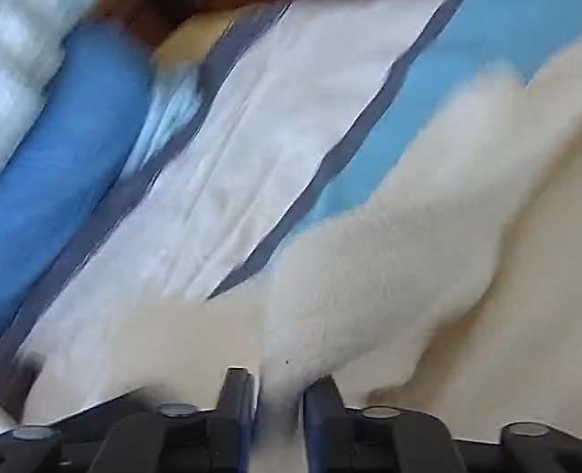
| true distance pixel (135, 117) to pixel (117, 87) | 4.4 centimetres |
| camera depth of pixel (26, 404) | 65.4 centimetres |
| distance from camera to pixel (14, 463) | 7.8 centimetres |
| camera range to pixel (135, 117) | 81.4 centimetres |
| pixel (14, 463) → pixel (153, 187) length | 70.5 centimetres |
| pixel (153, 187) depth (from camera) | 76.8 centimetres |
| pixel (60, 114) camera distance | 76.1 centimetres |
| depth of pixel (117, 87) | 79.1 centimetres |
